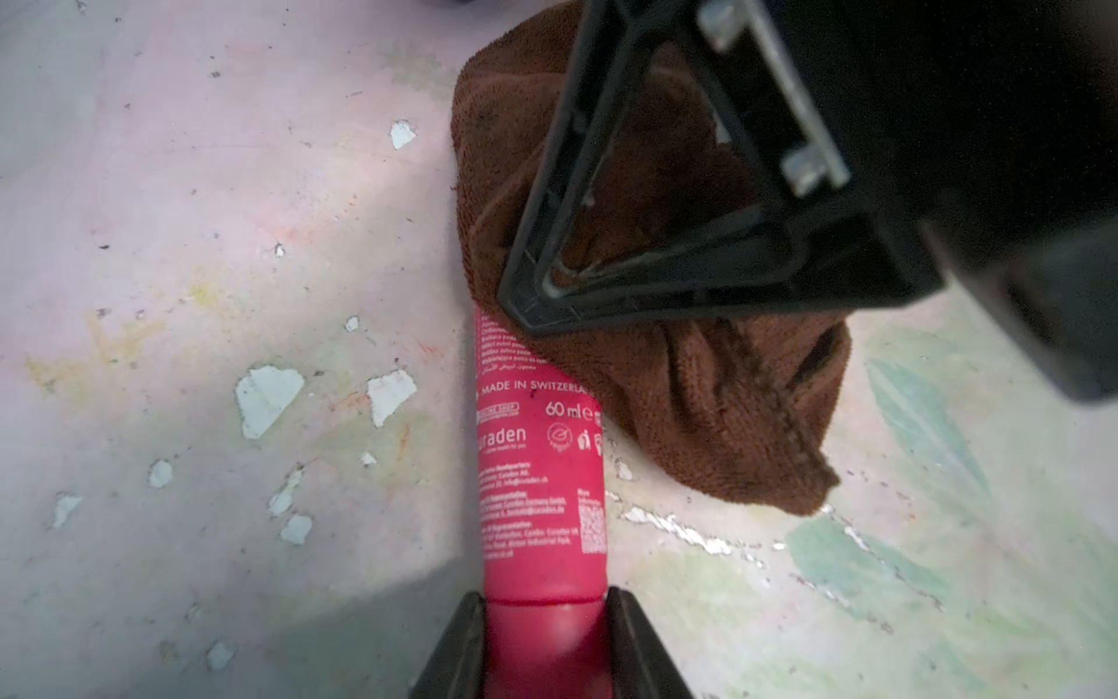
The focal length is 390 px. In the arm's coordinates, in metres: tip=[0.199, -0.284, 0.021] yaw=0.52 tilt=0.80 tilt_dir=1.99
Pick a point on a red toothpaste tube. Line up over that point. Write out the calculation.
Red toothpaste tube: at (542, 471)
Going straight down, the gripper lands at: (547, 594)
Gap right in the image ~ -0.002 m
Gap up in the image ~ 0.027 m
Image right, in the arm's axes = (cos(yaw), sin(yaw)) = (cos(0.52), sin(0.52)) = (0.868, 0.497)
Image up, in the arm's axes = (-sin(yaw), cos(yaw)) = (-0.497, 0.868)
Move = gap right * image right + gap up * image up = -0.002 * (0.868, 0.497) + 0.027 * (-0.497, 0.868) = (-0.015, 0.022) m
Target = tip + move = (0.199, -0.284) + (-0.015, 0.022) = (0.184, -0.262) m
Distance to move = sqrt((-0.015)**2 + 0.022**2) = 0.027 m
Lined up before moving (within 0.02 m)? 0.027 >= 0.02, so no
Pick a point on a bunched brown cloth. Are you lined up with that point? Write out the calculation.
Bunched brown cloth: at (726, 400)
Going straight down, the gripper lands at: (547, 594)
Gap right in the image ~ 0.034 m
Gap up in the image ~ 0.038 m
Image right, in the arm's axes = (cos(yaw), sin(yaw)) = (cos(0.52), sin(0.52)) = (0.868, 0.497)
Image up, in the arm's axes = (-sin(yaw), cos(yaw)) = (-0.497, 0.868)
Move = gap right * image right + gap up * image up = 0.034 * (0.868, 0.497) + 0.038 * (-0.497, 0.868) = (0.011, 0.050) m
Target = tip + move = (0.199, -0.284) + (0.011, 0.050) = (0.210, -0.234) m
Distance to move = sqrt(0.011**2 + 0.050**2) = 0.051 m
Lined up (within 0.02 m)? 0.051 >= 0.02, so no
